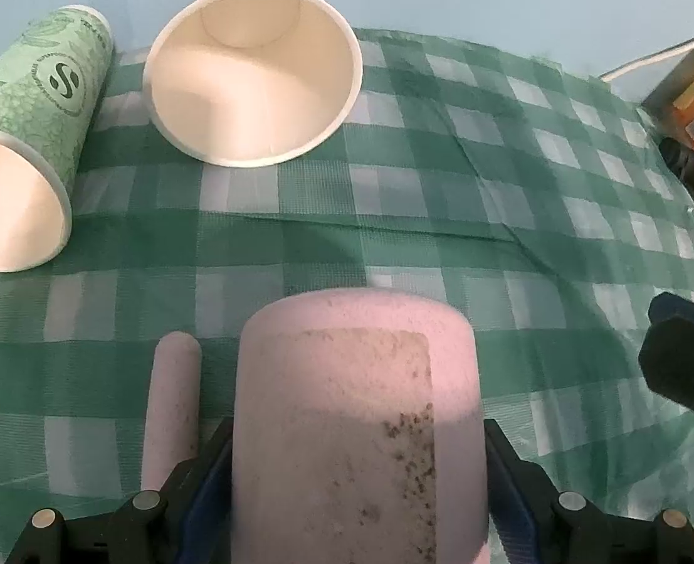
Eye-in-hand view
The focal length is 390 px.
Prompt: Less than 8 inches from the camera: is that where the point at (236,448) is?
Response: Yes

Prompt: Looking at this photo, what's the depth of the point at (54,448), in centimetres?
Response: 10.6 centimetres

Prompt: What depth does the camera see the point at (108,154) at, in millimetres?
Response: 159 millimetres

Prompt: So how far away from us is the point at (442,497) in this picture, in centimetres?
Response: 6.8 centimetres

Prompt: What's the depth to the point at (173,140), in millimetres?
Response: 146 millimetres

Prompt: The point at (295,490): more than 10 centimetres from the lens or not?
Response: No

